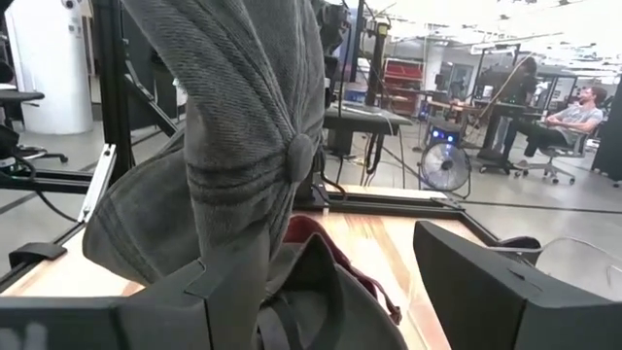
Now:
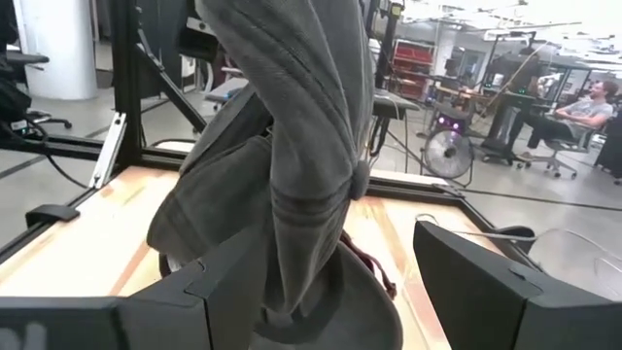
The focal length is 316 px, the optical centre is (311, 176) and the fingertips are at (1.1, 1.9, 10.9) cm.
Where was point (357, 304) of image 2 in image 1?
[359, 331]
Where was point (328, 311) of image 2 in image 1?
[330, 342]
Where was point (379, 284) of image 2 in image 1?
[381, 308]
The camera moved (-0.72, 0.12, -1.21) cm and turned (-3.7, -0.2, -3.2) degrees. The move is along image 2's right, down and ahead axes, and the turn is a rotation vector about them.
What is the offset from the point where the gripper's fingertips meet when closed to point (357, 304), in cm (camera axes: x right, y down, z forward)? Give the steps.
In image 1: (359, 331)
Lens distortion: small
Corrected for the turn = (359, 331) rotated by (3.7, 0.2, 3.2) degrees = (351, 309)
Parallax in x = 351 - 357 = -6 px, too small to triangulate
Depth ≈ 33.4 cm
Right of the camera = (x - centre x) * depth / focal length = (357 - 311) * 33.4 / 316 = 4.9 cm
Down from the camera = (y - centre y) * depth / focal length = (304 - 176) * 33.4 / 316 = 13.5 cm
Offset = (right, down, depth) - fingertips = (4.9, 13.5, 33.4) - (1.1, 1.9, 10.9) = (3.8, 11.6, 22.5) cm
Is that point where the fingertips would close? no
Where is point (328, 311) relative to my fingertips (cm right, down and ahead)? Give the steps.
In image 1: (330, 342)
Lens distortion: small
Corrected for the turn = (330, 342) rotated by (3.7, 0.2, 3.2) degrees = (322, 318)
Parallax in y = 318 - 311 = 7 px, too small to triangulate
Depth ≈ 33.9 cm
Right of the camera = (x - centre x) * depth / focal length = (328 - 311) * 33.9 / 316 = 1.8 cm
Down from the camera = (y - centre y) * depth / focal length = (311 - 176) * 33.9 / 316 = 14.5 cm
Offset = (right, down, depth) - fingertips = (1.8, 14.5, 33.9) - (1.1, 1.9, 10.9) = (0.7, 12.6, 23.0) cm
Is that point where the fingertips would close? no
